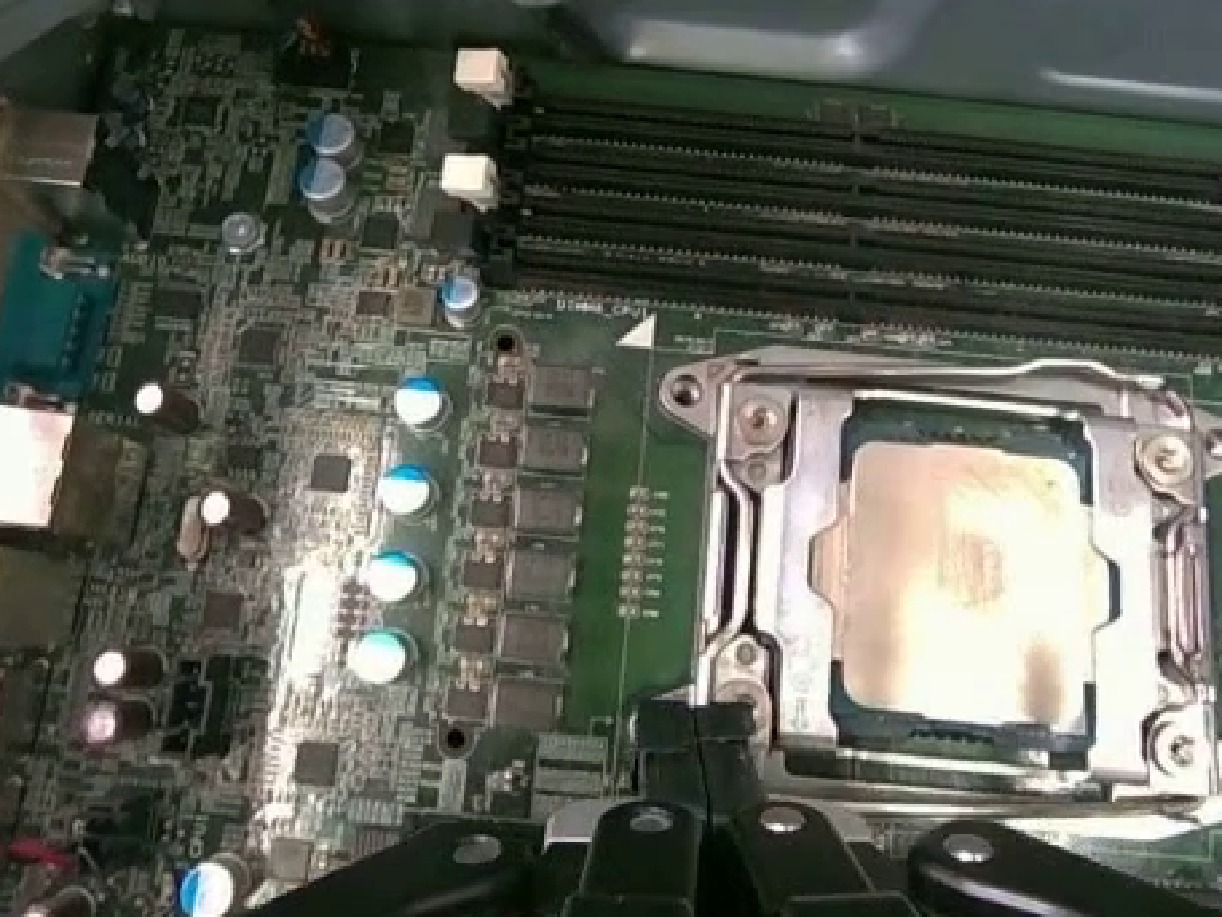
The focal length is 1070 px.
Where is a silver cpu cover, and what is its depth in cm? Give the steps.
Location: (955, 596)
Edge pixels: (706, 583), (1206, 603)
Size in the image = sqrt((1206 - 706)^2 + (603 - 583)^2) = 500 px
Real size ≈ 8.2 cm
Depth = focal length * real size / size in the image = 1070 * 8.2 / 500 = 17.5 cm
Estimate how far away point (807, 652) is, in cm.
16.8
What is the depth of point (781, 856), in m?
0.106
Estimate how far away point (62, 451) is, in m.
0.151
